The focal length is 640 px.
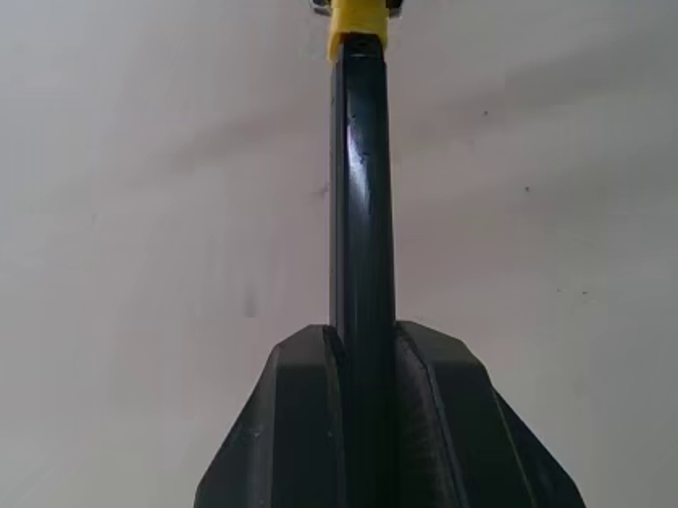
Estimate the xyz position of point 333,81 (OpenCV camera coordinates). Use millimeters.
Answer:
(-1, -31, 117)

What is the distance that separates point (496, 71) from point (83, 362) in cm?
15.0

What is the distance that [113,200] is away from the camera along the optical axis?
0.731ft

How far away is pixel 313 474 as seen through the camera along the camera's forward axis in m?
0.06

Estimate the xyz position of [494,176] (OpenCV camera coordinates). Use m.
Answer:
(0.040, -0.020, 0.167)

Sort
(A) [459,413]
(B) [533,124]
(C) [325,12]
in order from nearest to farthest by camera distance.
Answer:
(A) [459,413]
(C) [325,12]
(B) [533,124]

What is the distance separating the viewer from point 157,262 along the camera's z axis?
20.1cm

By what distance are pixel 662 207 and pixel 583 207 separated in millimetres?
17

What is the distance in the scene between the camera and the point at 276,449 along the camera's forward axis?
0.215 ft

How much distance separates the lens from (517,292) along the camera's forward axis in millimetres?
152

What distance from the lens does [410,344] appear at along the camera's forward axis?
8.7 cm

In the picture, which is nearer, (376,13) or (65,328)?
(376,13)

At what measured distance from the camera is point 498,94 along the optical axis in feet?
0.58

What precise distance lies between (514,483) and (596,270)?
96mm

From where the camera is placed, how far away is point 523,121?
0.17m

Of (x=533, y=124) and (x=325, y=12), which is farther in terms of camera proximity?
(x=533, y=124)

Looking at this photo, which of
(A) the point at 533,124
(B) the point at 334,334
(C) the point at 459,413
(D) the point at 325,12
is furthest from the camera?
(A) the point at 533,124

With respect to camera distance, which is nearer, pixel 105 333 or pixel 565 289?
pixel 565 289

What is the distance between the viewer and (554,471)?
0.220ft

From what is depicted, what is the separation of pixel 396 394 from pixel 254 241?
107 mm

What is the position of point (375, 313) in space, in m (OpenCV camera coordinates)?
(0.005, 0.009, 0.095)

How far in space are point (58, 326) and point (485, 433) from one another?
6.86 inches
